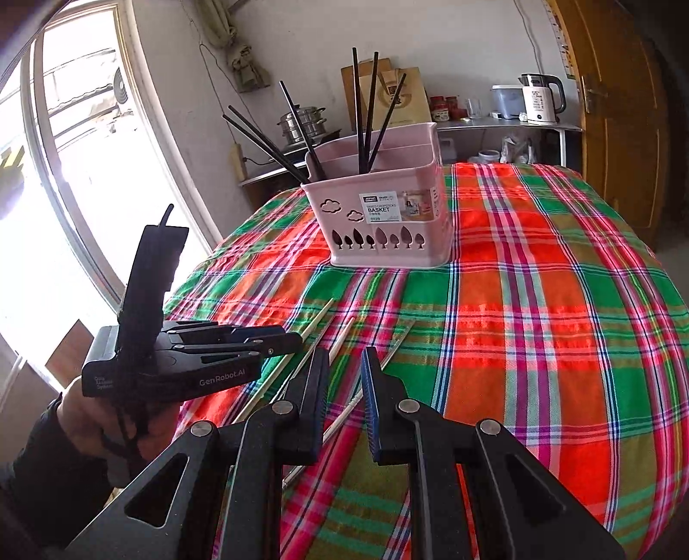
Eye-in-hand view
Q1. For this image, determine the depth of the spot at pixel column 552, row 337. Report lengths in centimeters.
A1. 15.9

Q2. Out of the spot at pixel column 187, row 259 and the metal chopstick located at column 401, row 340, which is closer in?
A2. metal chopstick located at column 401, row 340

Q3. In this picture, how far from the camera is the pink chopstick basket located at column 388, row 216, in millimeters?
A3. 258

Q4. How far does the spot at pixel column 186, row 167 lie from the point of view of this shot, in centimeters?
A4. 111.8

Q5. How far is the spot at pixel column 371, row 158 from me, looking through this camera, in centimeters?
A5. 25.9

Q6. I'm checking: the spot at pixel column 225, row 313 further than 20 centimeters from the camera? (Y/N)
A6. Y

